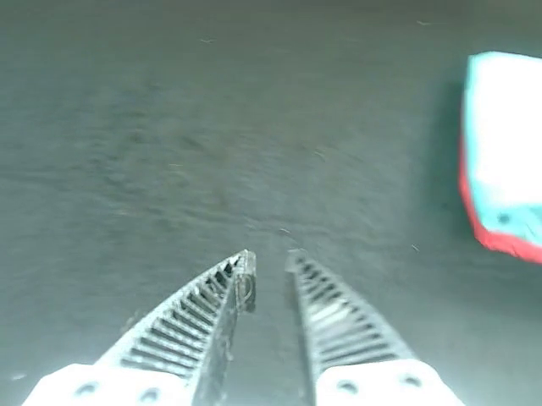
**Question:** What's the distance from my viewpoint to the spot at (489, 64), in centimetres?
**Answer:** Approx. 24.5 centimetres.

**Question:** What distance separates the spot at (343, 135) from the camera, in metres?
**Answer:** Approx. 0.250 metres.

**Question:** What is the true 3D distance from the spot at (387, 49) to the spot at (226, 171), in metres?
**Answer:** Approx. 0.152 metres.

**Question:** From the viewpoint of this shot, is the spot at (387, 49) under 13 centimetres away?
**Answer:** No.

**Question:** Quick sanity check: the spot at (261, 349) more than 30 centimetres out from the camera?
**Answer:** No.

